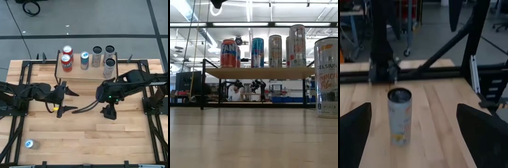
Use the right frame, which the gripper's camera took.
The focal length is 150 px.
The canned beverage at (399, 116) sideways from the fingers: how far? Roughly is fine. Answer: Something like 2 centimetres left.
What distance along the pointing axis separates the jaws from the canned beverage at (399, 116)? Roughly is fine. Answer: 20 centimetres.
